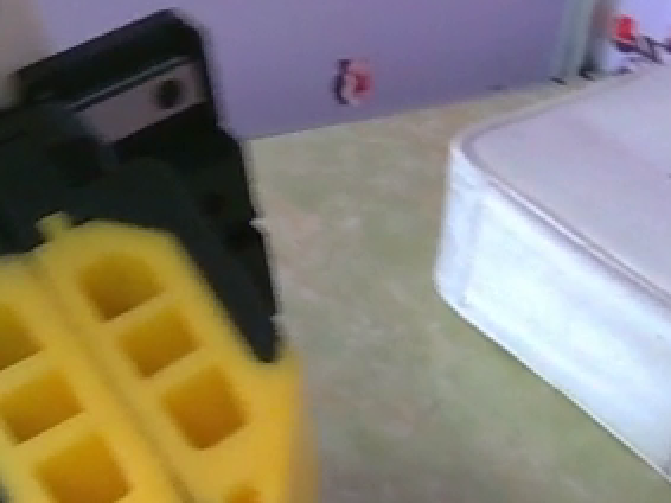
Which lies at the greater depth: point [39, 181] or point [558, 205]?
Point [558, 205], by depth.
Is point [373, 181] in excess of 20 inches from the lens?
Yes.
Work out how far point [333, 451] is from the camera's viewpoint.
Roughly 18.0 inches from the viewpoint.
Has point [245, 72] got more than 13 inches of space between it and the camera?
Yes.
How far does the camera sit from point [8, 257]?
Looks like 5.4 inches.
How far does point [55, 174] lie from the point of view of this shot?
Roughly 5.7 inches.
